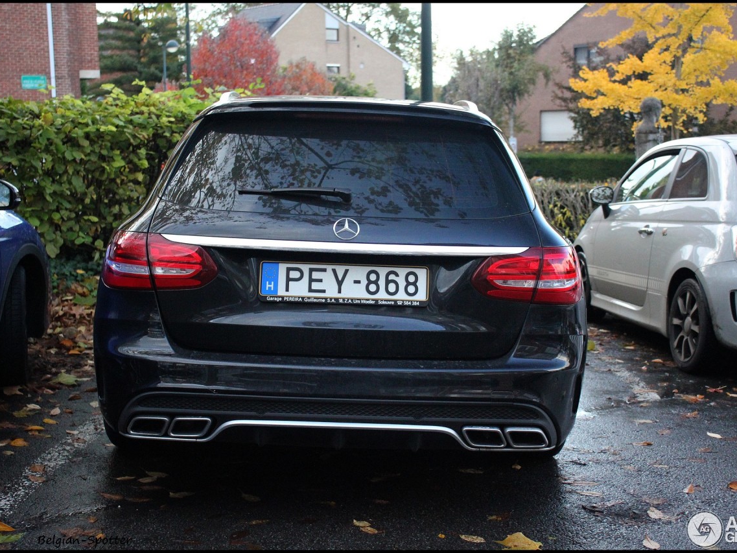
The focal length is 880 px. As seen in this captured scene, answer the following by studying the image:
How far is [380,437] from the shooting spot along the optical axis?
3.22 m

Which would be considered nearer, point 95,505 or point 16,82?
point 95,505

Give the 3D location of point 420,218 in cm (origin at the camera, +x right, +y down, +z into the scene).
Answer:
(19, -21, 326)

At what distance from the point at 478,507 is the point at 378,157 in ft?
4.87

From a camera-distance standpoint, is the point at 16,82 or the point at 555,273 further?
the point at 16,82

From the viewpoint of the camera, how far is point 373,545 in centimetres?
320

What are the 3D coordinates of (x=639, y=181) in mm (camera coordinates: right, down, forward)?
(2331, -820, 7614)

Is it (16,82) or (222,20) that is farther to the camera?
(222,20)

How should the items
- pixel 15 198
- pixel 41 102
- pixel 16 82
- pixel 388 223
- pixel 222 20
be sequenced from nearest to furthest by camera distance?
pixel 388 223 → pixel 15 198 → pixel 41 102 → pixel 16 82 → pixel 222 20

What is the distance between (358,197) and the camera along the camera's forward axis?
10.8 feet

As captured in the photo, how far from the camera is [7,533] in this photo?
3.23 metres

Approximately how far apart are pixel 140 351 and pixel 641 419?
121 inches

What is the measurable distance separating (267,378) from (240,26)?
43.4 m

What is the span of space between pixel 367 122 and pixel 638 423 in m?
2.59

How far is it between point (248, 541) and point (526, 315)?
131 cm

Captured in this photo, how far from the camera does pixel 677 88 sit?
23859 millimetres

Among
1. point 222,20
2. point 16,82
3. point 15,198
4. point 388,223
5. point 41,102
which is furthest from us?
point 222,20

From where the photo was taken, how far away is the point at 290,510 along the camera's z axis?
3.53 meters

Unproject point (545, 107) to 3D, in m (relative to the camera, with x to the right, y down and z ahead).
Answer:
(11.01, -10.49, 55.05)

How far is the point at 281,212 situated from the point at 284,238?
0.12 m

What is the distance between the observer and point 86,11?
33.6m

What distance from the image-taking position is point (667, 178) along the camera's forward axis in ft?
23.0

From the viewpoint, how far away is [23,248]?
5309 mm
